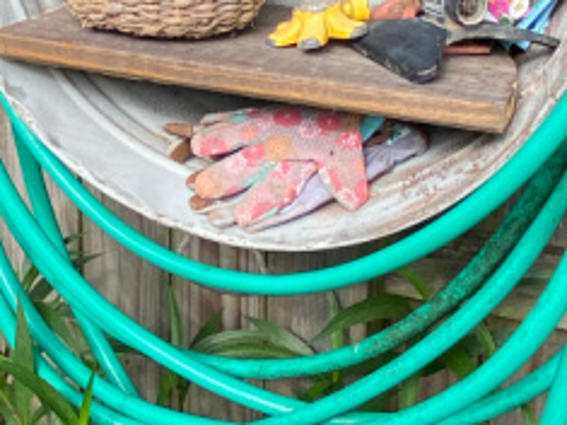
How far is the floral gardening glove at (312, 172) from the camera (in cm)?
122.3
